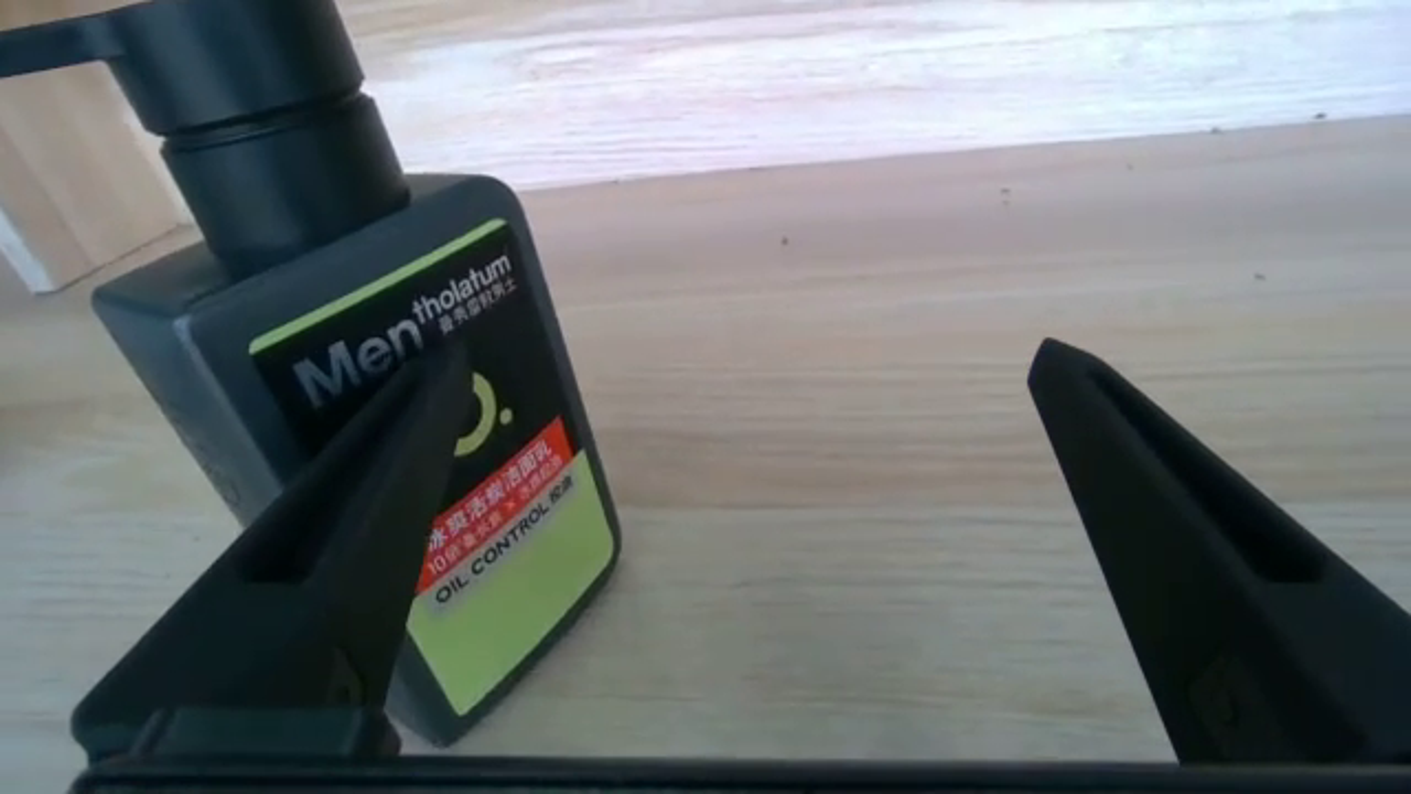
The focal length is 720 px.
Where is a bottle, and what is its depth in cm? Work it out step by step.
Pixel: (360, 263)
Endpoints: (173, 424), (511, 191)
Apparent size = sqrt((511 - 173)^2 + (424 - 191)^2) = 411 px
True size: about 6.8 cm
Depth = focal length * true size / apparent size = 720 * 6.8 / 411 = 11.9 cm
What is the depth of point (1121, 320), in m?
0.253
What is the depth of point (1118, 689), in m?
0.143
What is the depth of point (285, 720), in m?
0.059
